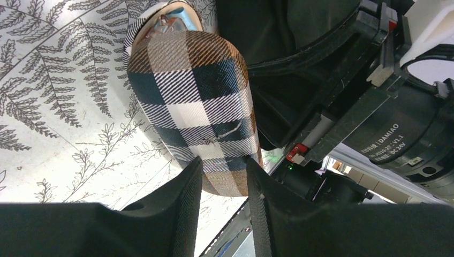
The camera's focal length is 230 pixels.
Prompt: Tell me whether the plaid case near 188,70 sits left of the fingers. True or false?
Response: true

Prompt: how far ahead of the gripper tips is the plaid case near 188,70 along its axis
Response: approx. 8 millimetres

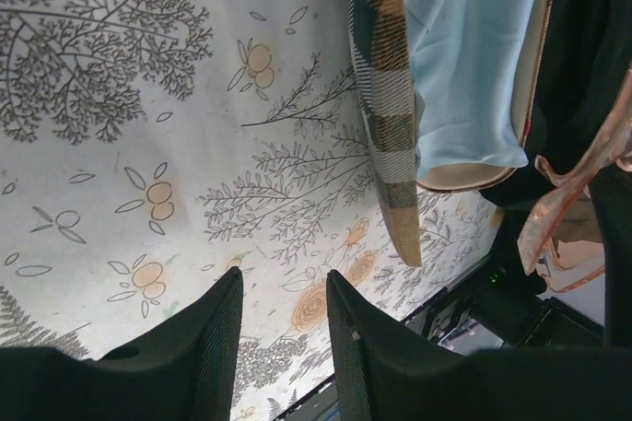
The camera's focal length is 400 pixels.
Prompt: Tell me whether the plaid case near 382,45 sits left of the fingers. True or false?
Response: false

Prompt: how far ahead of the gripper tips is the light-blue cloth near 466,31 along its axis
Response: approx. 100 millimetres

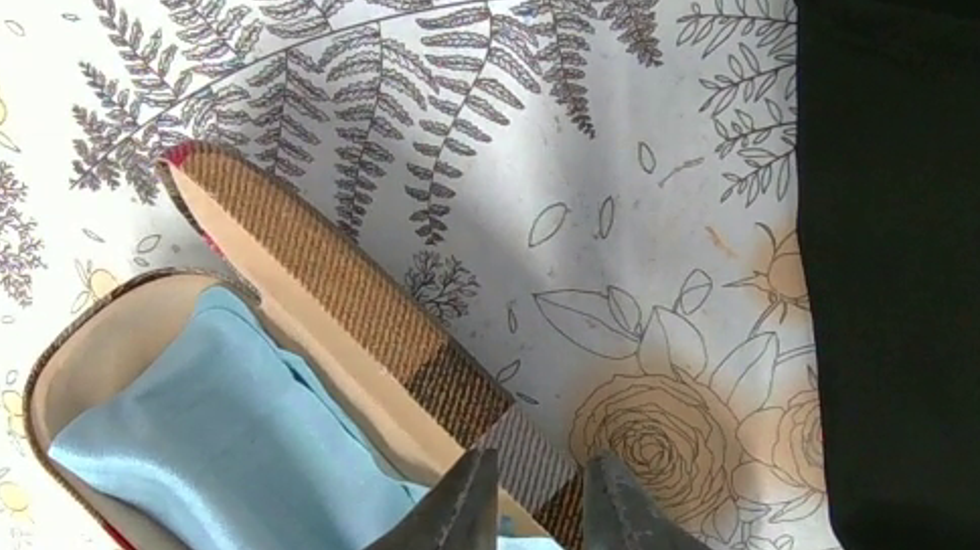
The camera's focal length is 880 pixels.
Prompt: Tell me whether the light-blue cloth near 221,445 sits left of the fingers. True or false?
Response: true

Prompt: how far ahead of the gripper tips is the light-blue cloth near 221,445 along its axis
Response: approx. 31 millimetres

